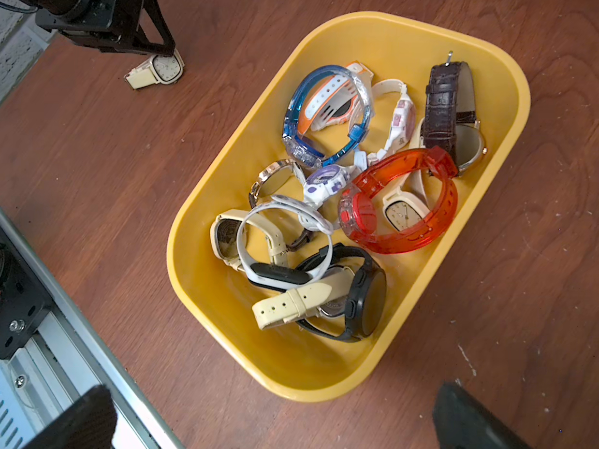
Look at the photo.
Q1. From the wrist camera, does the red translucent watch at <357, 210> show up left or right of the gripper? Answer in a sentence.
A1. Measured against the claw, the red translucent watch at <357, 210> lies right.

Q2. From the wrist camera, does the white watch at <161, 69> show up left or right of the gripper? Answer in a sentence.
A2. Measured against the claw, the white watch at <161, 69> lies left.

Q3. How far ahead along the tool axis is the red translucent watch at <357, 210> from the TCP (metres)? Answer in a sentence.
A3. The forward offset of the red translucent watch at <357, 210> from the gripper's fingertips along the approach axis is 0.144 m.

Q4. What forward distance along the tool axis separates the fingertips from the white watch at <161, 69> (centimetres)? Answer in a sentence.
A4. The axial distance from the jaws to the white watch at <161, 69> is 34.9 cm.

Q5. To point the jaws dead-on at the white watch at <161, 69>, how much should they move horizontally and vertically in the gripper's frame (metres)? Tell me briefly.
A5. You'd move 0.140 m to the left and 0.065 m up.

